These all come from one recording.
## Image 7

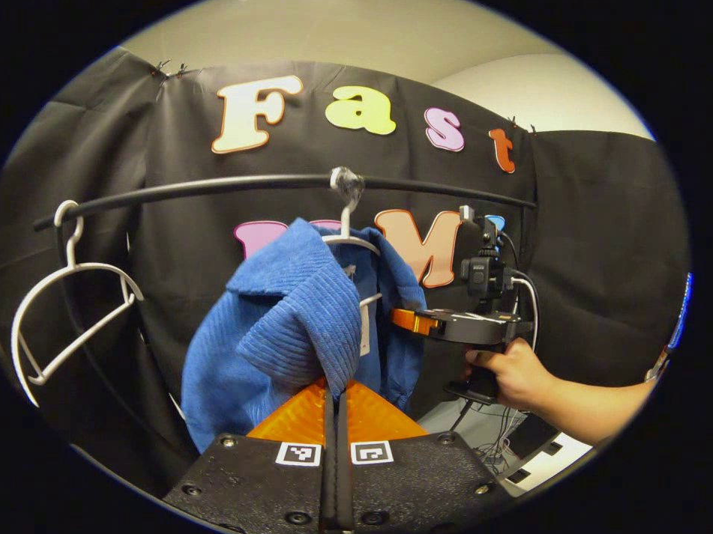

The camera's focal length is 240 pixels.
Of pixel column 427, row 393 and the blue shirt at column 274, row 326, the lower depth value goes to the blue shirt at column 274, row 326.
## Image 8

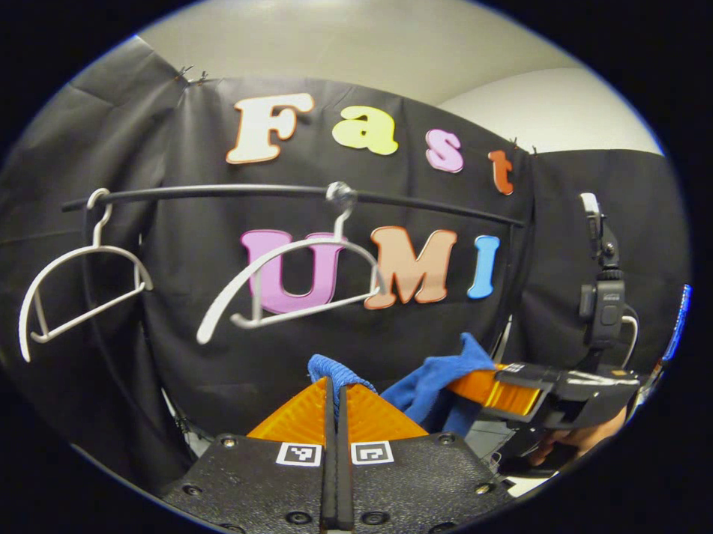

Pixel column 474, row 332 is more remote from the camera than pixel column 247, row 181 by 0.282 m.
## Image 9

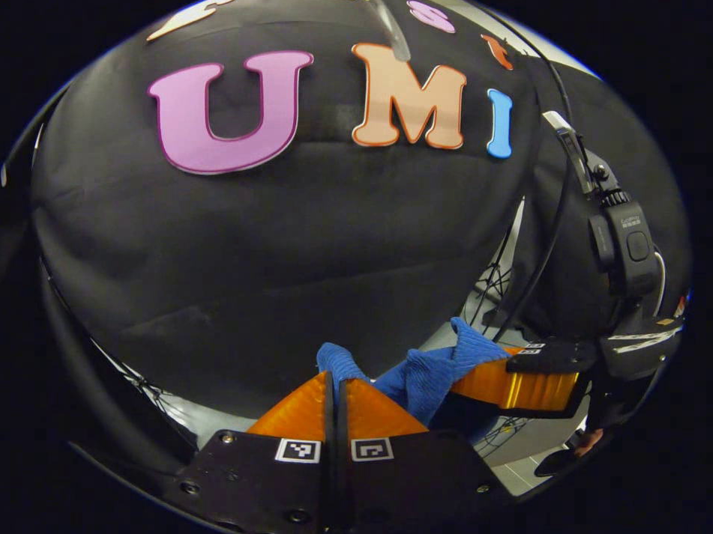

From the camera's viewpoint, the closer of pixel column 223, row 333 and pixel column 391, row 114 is pixel column 391, row 114.
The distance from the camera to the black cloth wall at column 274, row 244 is 0.437 m.
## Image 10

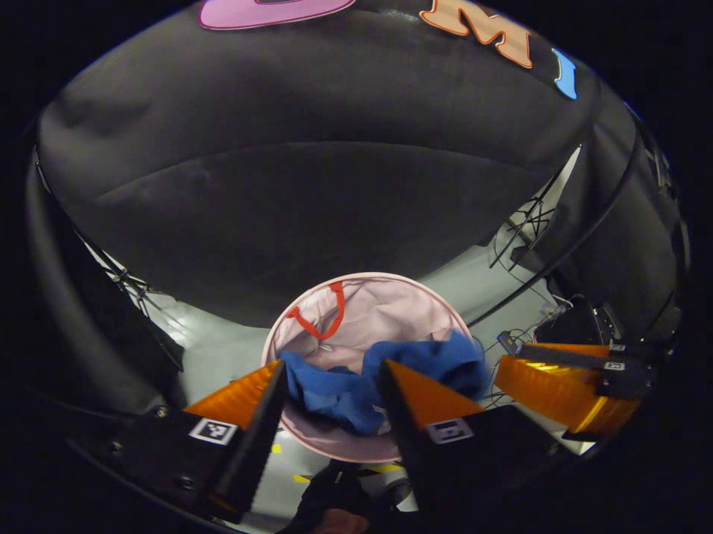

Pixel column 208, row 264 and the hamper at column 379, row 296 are 0.384 m apart.
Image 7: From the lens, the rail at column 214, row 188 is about 0.202 m away.
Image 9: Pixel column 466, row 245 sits 0.671 m from the camera.
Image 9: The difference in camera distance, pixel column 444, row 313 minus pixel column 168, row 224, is 0.493 m.
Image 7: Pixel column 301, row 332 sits 0.111 m from the camera.
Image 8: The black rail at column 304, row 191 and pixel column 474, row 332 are 0.928 m apart.
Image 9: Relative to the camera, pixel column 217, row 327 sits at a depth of 0.443 m.
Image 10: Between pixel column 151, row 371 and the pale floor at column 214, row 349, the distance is 0.278 m.
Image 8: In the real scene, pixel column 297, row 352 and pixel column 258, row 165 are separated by 0.668 m, point to point.
